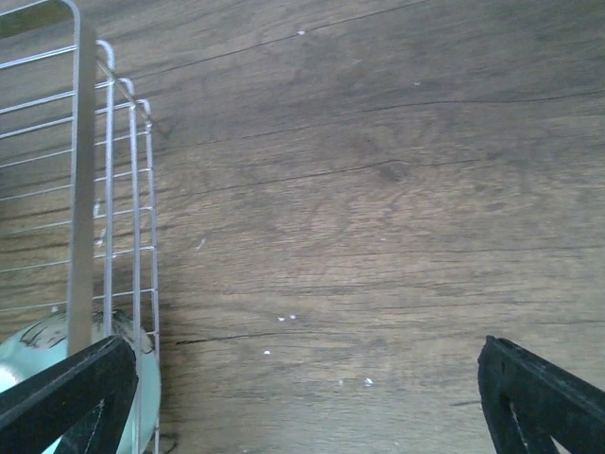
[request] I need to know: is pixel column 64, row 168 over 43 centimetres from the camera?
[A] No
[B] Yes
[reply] A
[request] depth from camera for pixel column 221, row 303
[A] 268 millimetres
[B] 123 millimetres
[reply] A
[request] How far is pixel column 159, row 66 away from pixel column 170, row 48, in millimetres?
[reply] 19 millimetres
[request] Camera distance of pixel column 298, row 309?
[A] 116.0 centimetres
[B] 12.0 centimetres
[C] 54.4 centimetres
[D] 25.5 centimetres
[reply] D
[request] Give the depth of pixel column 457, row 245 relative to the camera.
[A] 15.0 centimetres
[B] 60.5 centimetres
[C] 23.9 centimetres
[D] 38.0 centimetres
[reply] C
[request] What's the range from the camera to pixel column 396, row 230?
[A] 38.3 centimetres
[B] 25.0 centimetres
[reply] B
